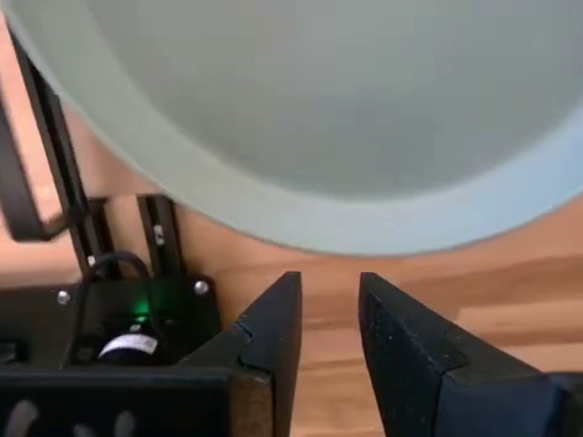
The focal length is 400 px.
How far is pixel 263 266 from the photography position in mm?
324

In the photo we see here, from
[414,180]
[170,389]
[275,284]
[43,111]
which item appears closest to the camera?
[170,389]

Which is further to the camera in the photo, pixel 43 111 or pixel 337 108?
pixel 43 111

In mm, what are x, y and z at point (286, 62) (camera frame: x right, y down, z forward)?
(-1, -45, 116)

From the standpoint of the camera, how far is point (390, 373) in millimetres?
77

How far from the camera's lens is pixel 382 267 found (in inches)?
12.69

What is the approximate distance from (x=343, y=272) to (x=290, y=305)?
0.25 meters

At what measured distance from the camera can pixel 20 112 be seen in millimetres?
281

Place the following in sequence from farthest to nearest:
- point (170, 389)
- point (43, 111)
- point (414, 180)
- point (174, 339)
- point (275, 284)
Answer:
point (174, 339), point (43, 111), point (414, 180), point (275, 284), point (170, 389)

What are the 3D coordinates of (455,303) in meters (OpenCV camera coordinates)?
(0.139, 0.072, 0.333)

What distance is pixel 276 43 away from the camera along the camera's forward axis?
0.12 metres

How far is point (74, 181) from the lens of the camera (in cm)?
29.1

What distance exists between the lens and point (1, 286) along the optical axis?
1.086 ft

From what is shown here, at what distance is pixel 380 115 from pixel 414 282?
0.24 meters

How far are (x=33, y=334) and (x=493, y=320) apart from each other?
38.2 cm

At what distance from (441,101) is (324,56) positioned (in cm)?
3.7

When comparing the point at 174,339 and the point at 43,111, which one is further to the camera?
the point at 174,339

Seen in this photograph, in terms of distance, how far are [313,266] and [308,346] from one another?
0.259 ft

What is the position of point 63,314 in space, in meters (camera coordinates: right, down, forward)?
(-0.179, 0.076, 0.314)

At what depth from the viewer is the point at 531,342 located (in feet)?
1.14

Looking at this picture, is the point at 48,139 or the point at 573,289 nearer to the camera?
the point at 48,139

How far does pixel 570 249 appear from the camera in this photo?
0.31m

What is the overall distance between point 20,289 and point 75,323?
50mm
